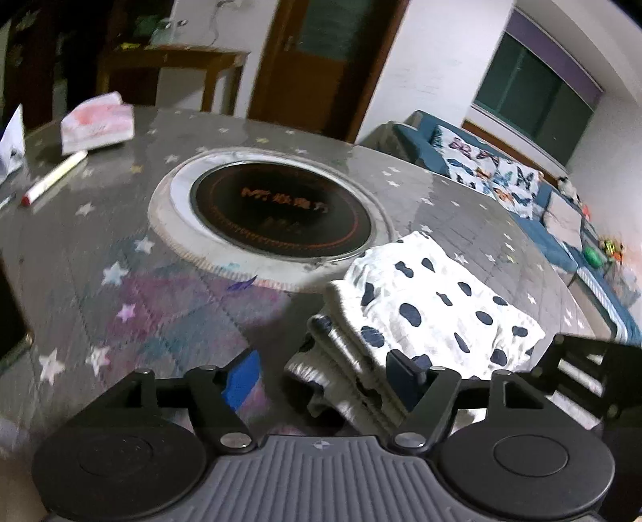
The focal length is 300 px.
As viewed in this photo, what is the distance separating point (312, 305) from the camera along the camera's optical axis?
25.0cm

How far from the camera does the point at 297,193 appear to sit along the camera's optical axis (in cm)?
39.6

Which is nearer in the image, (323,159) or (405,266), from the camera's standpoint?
(405,266)

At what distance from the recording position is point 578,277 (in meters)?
1.87

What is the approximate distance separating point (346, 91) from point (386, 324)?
2.46 m

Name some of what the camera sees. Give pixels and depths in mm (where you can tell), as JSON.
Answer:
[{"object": "tissue pack", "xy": [96, 123], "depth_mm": 294}, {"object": "round table", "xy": [120, 249], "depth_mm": 227}, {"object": "black induction hob", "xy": [281, 209], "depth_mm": 355}, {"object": "blue sofa", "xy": [545, 242], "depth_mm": 1867}, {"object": "marker pen", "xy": [54, 179]}]

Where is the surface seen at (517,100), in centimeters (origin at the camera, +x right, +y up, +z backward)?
(214.2, 203.6, -226.8)

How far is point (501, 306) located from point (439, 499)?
12.34 inches

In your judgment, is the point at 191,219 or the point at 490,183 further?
the point at 490,183

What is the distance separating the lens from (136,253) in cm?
23.0

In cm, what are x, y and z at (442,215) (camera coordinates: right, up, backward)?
(21.9, 12.9, -50.4)

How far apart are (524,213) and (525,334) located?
2491 millimetres

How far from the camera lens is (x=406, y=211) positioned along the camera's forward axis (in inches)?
18.02

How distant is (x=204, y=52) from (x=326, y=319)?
5.224 feet

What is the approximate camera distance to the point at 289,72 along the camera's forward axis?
76.27 inches

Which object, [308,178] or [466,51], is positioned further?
[466,51]

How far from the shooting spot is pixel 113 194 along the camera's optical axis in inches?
10.88

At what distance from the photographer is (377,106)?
1974 mm
